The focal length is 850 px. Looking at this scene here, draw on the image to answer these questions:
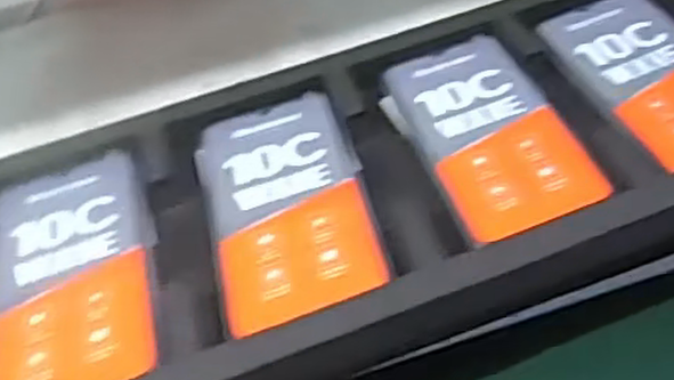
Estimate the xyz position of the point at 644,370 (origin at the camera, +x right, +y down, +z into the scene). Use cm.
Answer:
(16.2, 9.5, 43.1)

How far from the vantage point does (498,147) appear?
459 mm

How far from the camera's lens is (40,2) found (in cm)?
84.3

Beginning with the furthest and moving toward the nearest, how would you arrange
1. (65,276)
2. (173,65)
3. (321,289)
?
1. (173,65)
2. (65,276)
3. (321,289)

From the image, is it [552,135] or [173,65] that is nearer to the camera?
[552,135]

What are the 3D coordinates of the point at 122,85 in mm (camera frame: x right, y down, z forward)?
(-168, -86, 725)

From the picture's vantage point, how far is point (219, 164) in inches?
19.87

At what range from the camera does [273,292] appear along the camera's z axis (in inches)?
16.70

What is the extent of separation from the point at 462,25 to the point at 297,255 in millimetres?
202

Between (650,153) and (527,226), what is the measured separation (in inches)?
3.29

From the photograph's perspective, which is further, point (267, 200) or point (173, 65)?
point (173, 65)

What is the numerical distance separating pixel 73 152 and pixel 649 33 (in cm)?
35.4

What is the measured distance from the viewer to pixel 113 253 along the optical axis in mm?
469

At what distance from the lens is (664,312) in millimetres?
438

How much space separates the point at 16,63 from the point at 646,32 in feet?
1.75

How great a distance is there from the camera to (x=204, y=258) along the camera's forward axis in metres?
0.46

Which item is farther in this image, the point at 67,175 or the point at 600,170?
the point at 67,175

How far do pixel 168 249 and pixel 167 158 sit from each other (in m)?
0.07

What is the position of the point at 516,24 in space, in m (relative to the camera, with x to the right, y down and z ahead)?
(0.115, -0.106, 0.532)

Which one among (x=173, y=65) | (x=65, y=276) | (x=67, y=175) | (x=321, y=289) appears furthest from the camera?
(x=173, y=65)

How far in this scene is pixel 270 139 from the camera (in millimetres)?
510

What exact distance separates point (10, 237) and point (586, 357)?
31.4cm

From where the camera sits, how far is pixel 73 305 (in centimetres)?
45.0
